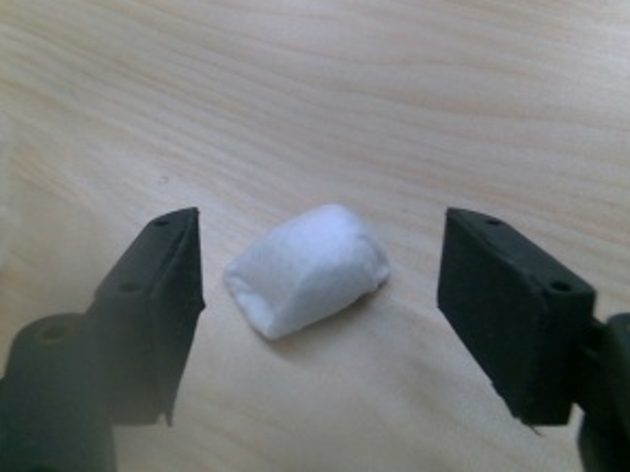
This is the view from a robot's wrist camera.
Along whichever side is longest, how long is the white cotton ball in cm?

4.5

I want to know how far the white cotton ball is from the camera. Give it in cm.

13.0

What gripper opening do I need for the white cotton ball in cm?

2.8

